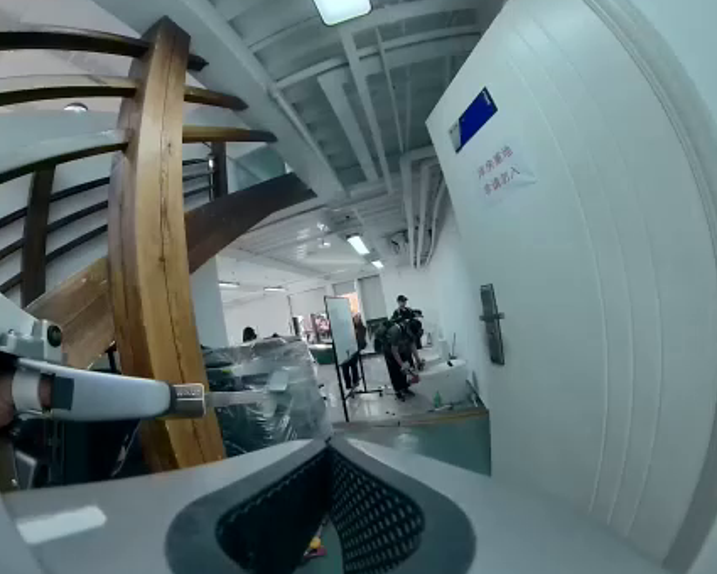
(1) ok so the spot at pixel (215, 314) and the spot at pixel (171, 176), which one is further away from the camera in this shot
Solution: The spot at pixel (215, 314)
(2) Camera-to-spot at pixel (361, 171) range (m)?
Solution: ~2.47 m
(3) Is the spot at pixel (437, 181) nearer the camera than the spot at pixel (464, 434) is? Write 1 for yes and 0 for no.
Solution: 0
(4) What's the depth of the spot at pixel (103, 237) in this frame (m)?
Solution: ~1.77 m
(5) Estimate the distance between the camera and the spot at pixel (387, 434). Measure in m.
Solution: ~2.34 m
